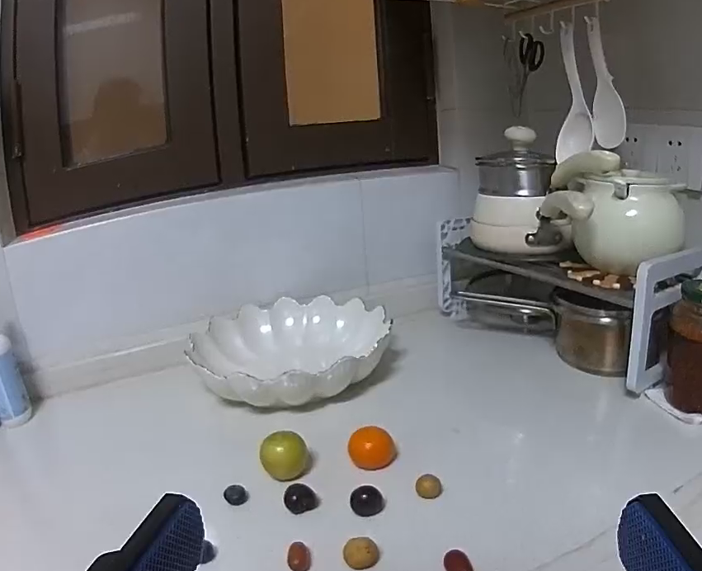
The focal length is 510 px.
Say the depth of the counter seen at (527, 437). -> approx. 497 mm
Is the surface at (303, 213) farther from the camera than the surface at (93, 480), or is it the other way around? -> the surface at (303, 213)
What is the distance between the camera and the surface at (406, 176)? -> approx. 854 mm
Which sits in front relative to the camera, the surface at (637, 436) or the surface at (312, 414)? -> the surface at (637, 436)
